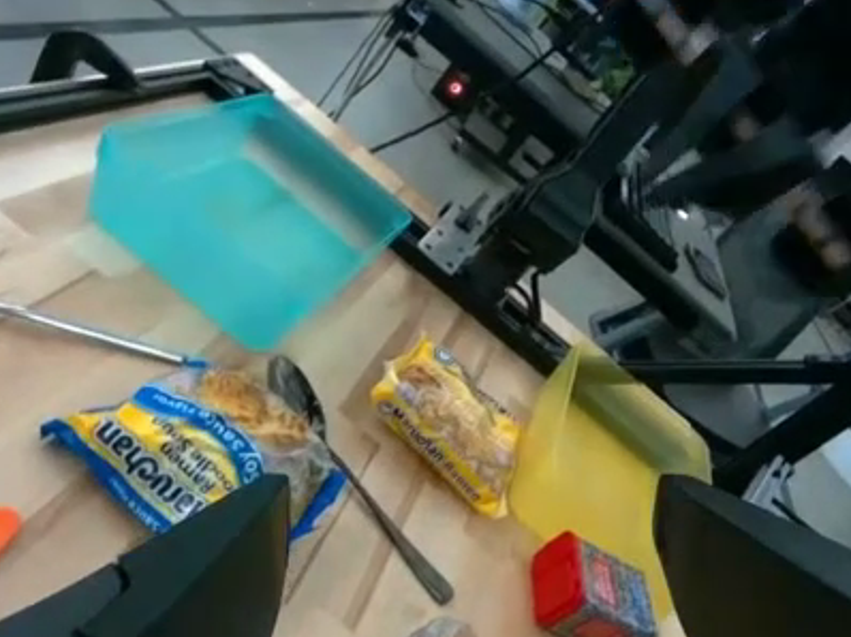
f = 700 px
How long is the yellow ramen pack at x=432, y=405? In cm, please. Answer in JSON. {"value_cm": 13}
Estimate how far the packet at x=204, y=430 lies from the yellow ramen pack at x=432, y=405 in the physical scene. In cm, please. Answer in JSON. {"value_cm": 20}
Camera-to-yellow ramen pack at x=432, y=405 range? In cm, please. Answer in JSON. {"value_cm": 54}
